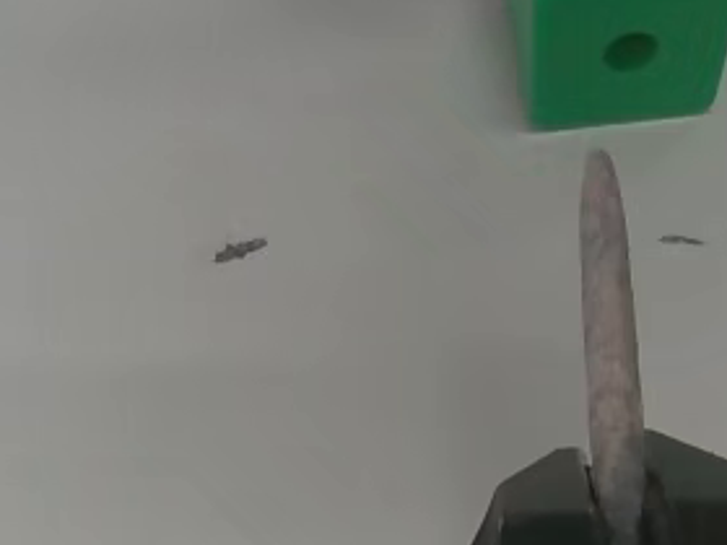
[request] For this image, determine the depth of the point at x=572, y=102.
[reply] 14.9 cm
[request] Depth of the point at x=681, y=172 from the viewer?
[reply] 15.0 cm
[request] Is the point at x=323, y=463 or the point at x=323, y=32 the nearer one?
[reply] the point at x=323, y=463
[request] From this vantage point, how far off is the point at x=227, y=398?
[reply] 13.7 cm
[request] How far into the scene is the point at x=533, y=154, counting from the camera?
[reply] 15.4 cm
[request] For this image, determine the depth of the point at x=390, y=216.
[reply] 15.1 cm
